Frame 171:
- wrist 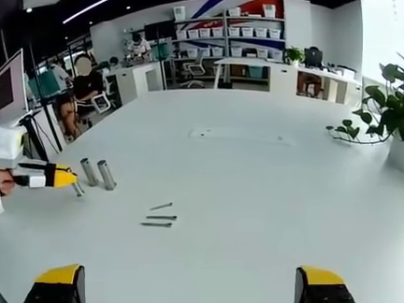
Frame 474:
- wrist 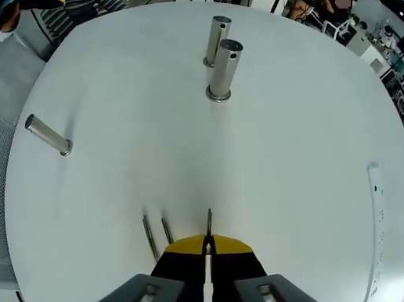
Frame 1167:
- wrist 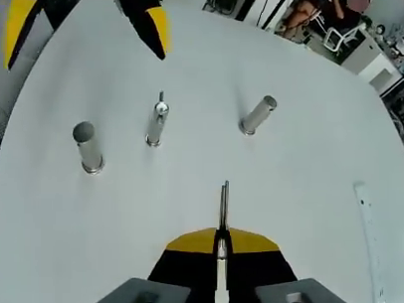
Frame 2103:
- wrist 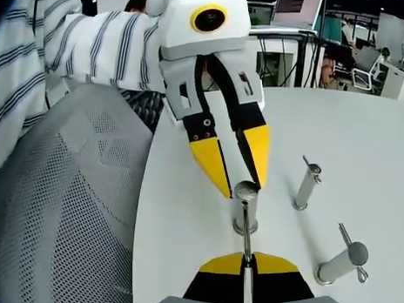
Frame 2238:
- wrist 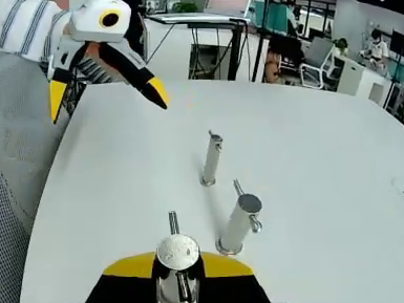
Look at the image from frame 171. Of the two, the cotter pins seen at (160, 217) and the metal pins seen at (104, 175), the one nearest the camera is the cotter pins.
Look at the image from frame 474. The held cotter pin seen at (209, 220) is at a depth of 12 cm.
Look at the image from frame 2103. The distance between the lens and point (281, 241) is 16 cm.
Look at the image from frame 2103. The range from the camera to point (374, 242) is 12 cm.
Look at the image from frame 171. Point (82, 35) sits 465 cm from the camera.
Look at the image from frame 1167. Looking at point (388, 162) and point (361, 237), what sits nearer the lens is point (361, 237).
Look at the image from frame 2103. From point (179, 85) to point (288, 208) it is 17 cm.
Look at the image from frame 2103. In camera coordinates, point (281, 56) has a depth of 191 cm.
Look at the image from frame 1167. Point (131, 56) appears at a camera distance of 29 cm.
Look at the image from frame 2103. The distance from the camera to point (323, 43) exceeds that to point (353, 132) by 96 cm.
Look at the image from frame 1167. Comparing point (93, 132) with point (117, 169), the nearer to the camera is point (93, 132).
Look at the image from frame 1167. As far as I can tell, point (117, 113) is 24 cm from the camera.
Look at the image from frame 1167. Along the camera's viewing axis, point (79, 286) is 14 cm out.
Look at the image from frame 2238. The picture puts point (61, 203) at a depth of 20 cm.
